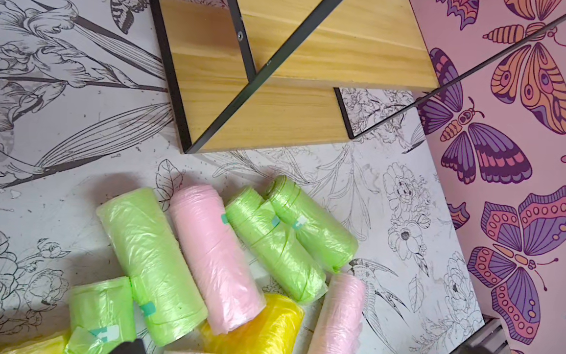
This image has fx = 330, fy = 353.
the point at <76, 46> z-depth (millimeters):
368
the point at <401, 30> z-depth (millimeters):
411
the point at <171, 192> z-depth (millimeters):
377
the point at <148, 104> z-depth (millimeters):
393
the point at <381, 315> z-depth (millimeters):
491
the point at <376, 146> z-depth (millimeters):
606
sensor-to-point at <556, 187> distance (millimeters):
564
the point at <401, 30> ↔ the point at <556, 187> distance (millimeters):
425
